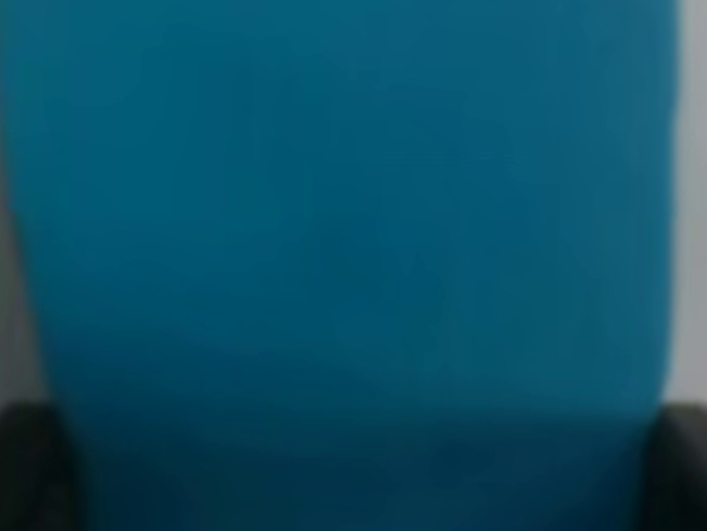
From this vantage point, how far off is the eraser @ (336, 255)? Answer in m.
0.122 m.

Tell me if point (514, 258) is nearer to the camera than 0.3 m. Yes or no?
Yes.

Find the distance between point (434, 59) and the camera. Answer in m.
0.120 m.

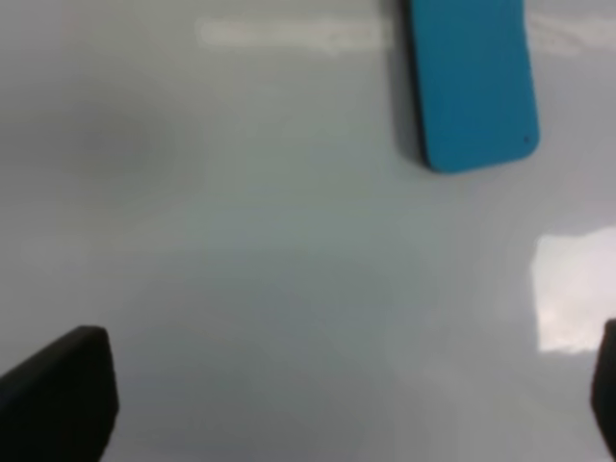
From this vantage point, how far off is point (419, 412)? Answer in m.
0.296 m.

Tell me if point (71, 47) is nearer to the camera than 0.1 m. Yes or no?
No.

Find the distance between point (11, 51) and the camera. Answer in m.
0.261 m.

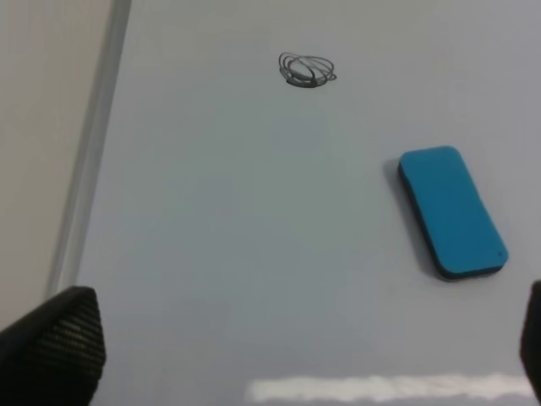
From this vantage point, how far off is the notes @ (307, 68)? Answer in m.
0.574 m.

Tell me if point (12, 62) is nearer to the camera than 0.7 m. Yes or no?
Yes.

Find the distance between point (425, 165) and the camera. Answer in m.
0.483 m.

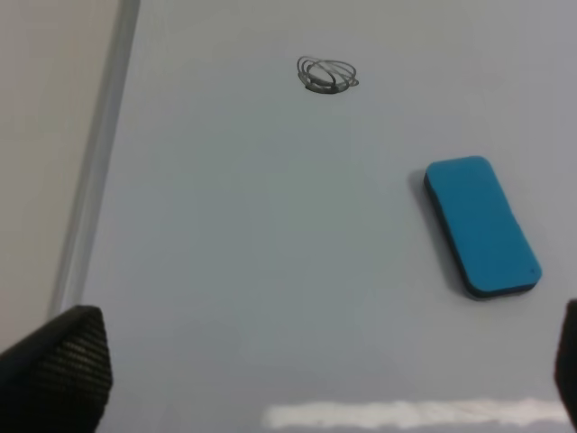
From this vantage point, how far off is the notes @ (326, 74)? Answer in m.
0.573 m.

Tell me if the eraser @ (482, 225) is nearer to the camera than 0.2 m. Yes or no?
No.

Find the distance between point (244, 321) and the camera. Answer in m.
0.441 m.

